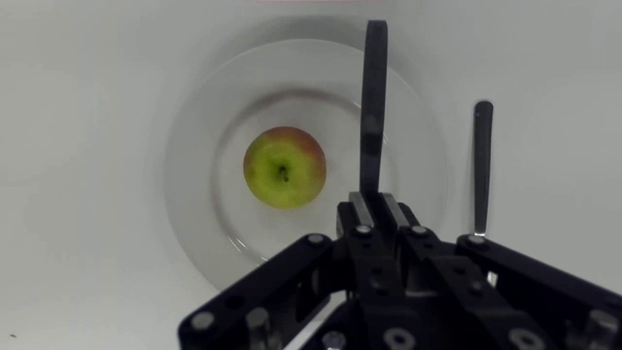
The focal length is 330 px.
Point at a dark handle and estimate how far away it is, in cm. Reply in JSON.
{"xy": [373, 92], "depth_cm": 16.3}
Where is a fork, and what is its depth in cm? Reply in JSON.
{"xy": [482, 165], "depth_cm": 30.4}
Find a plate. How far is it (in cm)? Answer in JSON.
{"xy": [194, 170], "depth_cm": 31.1}
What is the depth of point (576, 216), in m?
0.307
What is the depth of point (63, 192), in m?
0.347
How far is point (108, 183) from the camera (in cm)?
34.2
